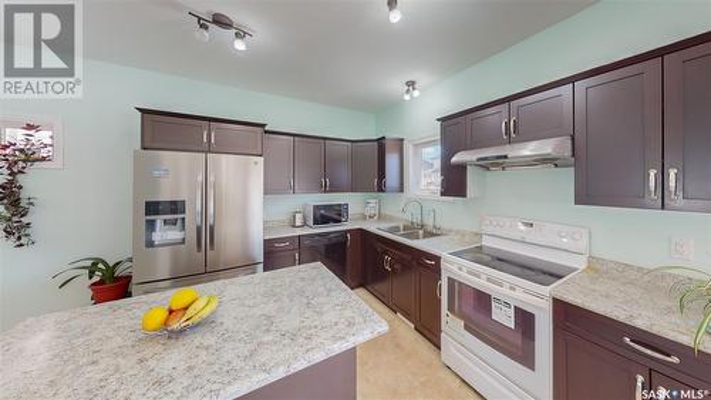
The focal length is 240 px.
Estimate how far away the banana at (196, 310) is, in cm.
93.1
